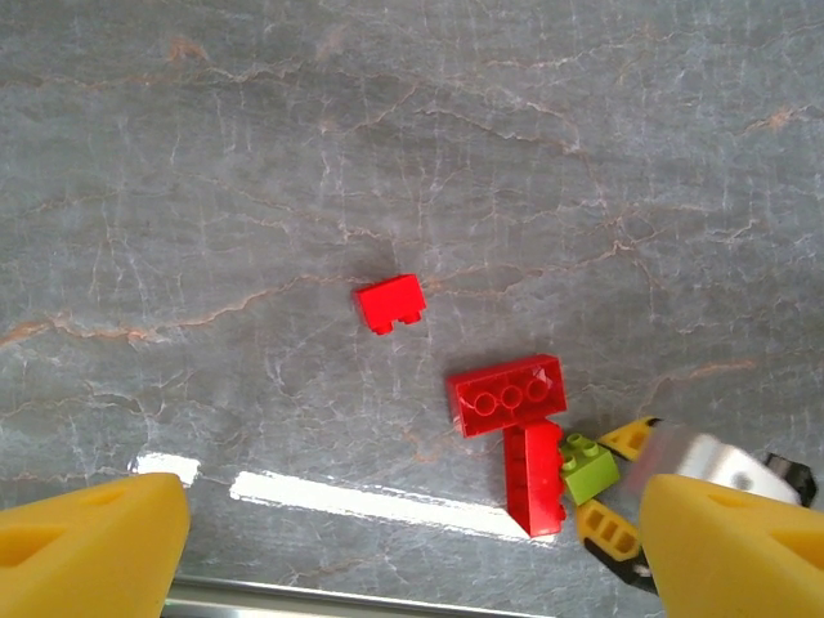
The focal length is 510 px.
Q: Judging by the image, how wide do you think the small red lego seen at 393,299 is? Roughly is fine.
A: ~2 cm
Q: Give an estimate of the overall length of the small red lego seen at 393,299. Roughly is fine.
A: ~3 cm
